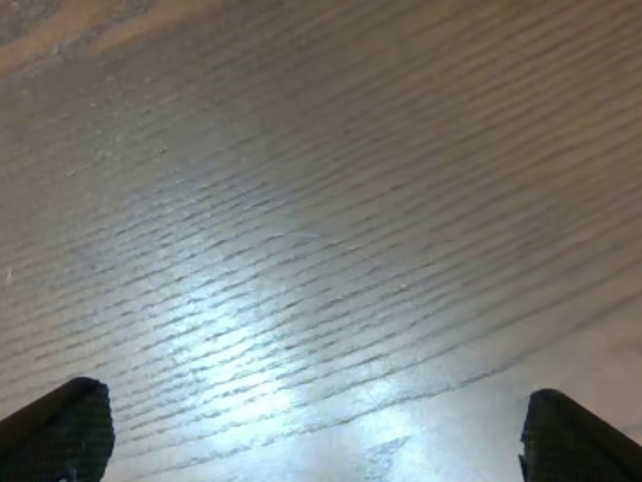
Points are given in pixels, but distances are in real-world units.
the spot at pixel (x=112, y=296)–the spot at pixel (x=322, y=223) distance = 8.1cm
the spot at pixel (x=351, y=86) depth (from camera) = 18.7cm
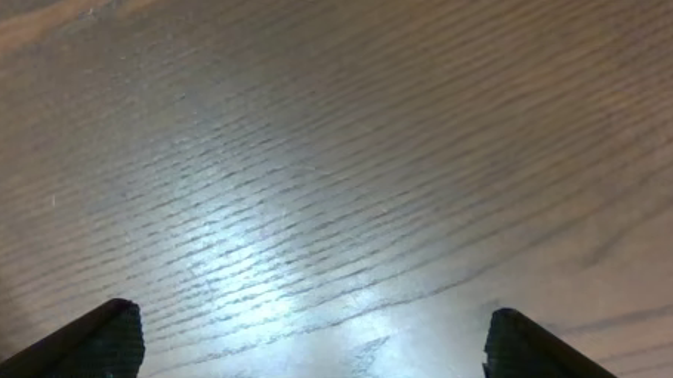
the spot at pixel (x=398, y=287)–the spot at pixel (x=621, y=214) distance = 10.6cm
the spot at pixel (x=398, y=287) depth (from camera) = 22.9cm
